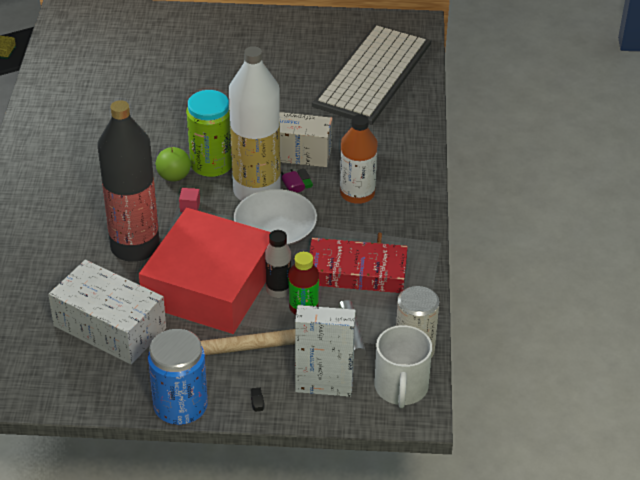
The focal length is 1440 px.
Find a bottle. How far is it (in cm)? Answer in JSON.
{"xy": [358, 162], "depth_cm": 256.9}
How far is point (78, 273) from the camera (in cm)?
238.9
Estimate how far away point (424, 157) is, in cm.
273.4
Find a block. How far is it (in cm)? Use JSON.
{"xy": [189, 199], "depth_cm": 259.3}
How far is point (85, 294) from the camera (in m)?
2.354
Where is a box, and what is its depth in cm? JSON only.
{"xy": [208, 269], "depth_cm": 239.8}
